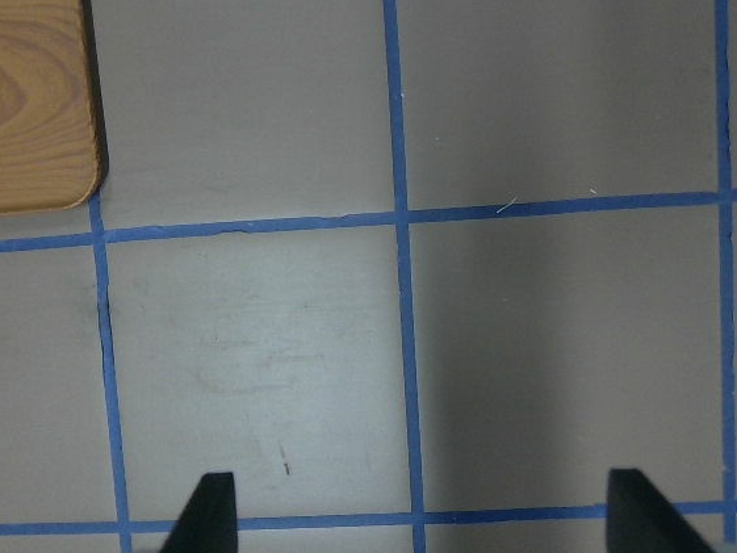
Prompt: Estimate the distance from the camera to the point at (597, 160). (in centimetres) Just the number.
Response: 45.2

Prompt: Estimate the distance from the camera to the point at (373, 535). (in centimetres) Just the number.
Response: 49.1

Prompt: Estimate the distance from the camera to the point at (729, 499). (in centimetres) Just the number.
Response: 46.9

Prompt: Estimate the distance from the camera to the point at (213, 402). (in centimetres) Just the number.
Response: 48.9

Prompt: Estimate the distance from the camera to the point at (434, 415). (in centimetres) Just the number.
Response: 47.9

Prompt: Estimate the distance from the camera to the point at (442, 350). (in centimetres) Just the number.
Response: 47.3

